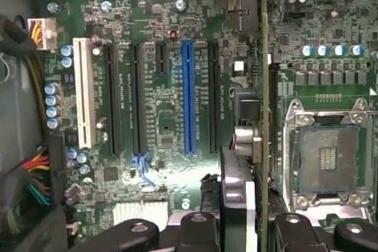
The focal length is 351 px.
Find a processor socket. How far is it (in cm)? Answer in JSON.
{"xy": [329, 152], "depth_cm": 29.4}
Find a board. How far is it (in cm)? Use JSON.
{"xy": [160, 89], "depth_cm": 28.3}
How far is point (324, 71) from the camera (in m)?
0.29
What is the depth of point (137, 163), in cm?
28.5
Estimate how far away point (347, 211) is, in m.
0.29
